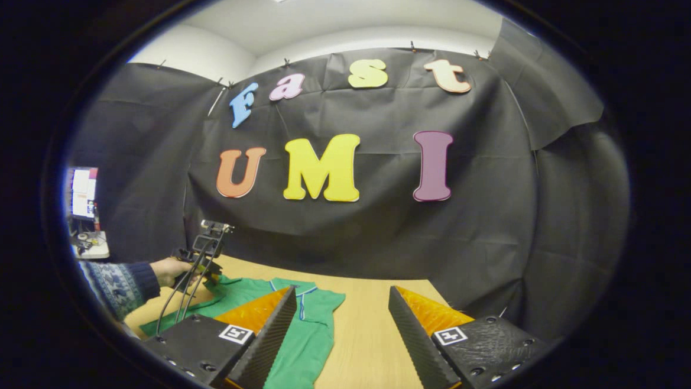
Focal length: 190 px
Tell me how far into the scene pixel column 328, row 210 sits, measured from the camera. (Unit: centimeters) 75.4cm
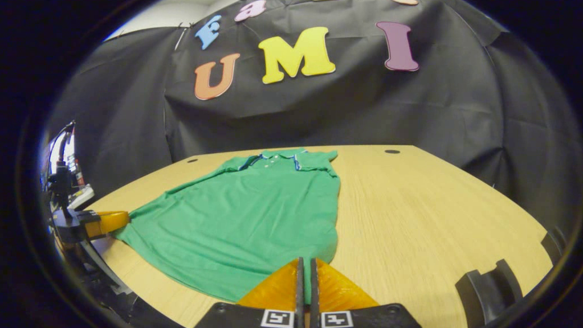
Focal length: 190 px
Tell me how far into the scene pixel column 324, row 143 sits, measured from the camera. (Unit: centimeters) 78.8cm
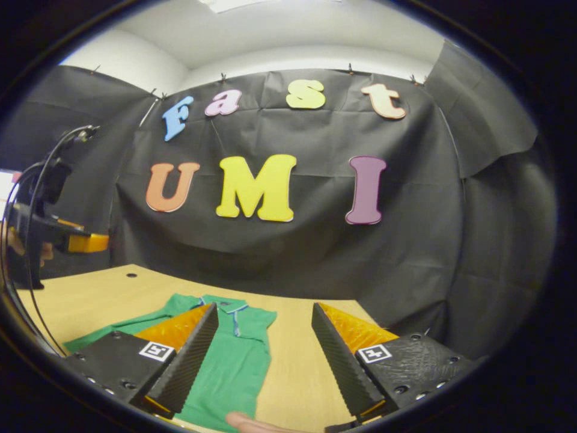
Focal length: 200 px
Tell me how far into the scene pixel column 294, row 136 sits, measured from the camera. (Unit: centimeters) 79.0cm
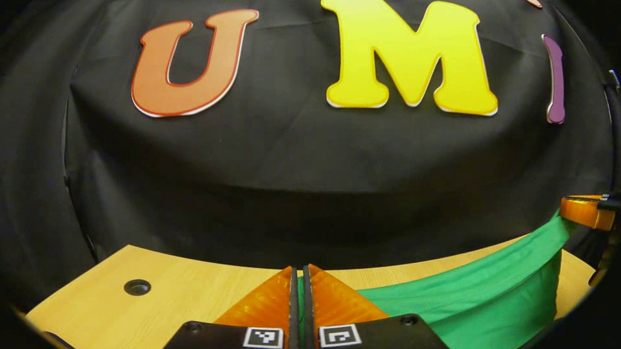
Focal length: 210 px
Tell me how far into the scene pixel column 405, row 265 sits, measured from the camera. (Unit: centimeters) 35.7cm
